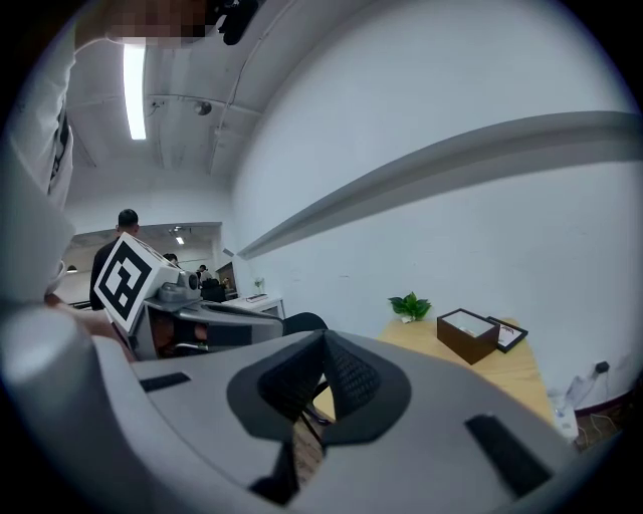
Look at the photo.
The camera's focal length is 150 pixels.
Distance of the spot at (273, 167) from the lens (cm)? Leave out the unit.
132.2

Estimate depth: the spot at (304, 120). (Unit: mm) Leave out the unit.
946

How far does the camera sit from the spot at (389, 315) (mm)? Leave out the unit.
813

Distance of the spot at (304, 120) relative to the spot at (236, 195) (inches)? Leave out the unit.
79.3

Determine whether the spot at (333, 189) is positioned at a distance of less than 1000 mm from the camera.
yes

